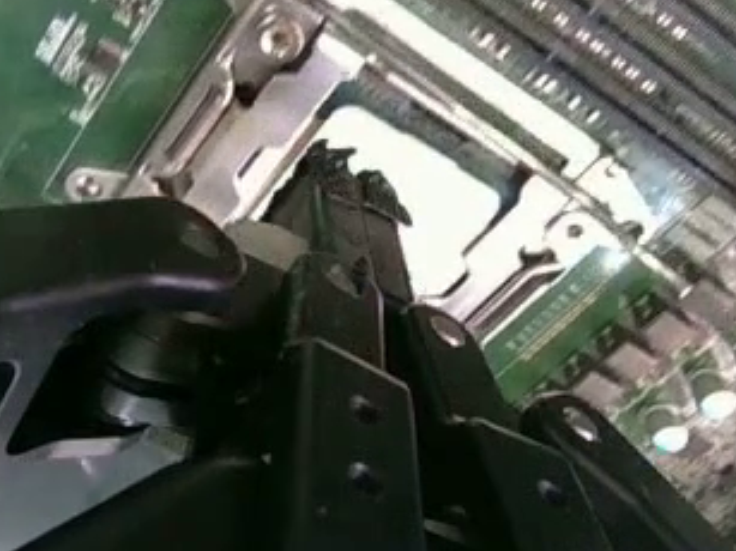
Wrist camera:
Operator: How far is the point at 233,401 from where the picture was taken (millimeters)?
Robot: approx. 110 mm
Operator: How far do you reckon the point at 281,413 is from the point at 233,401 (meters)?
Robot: approx. 0.020 m
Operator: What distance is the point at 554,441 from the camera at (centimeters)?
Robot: approx. 11.6 cm
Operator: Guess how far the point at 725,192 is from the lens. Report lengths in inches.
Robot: approx. 7.4 in
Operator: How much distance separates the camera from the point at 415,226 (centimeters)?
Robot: approx. 18.6 cm
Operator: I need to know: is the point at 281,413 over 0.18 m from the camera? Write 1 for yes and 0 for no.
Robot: 0
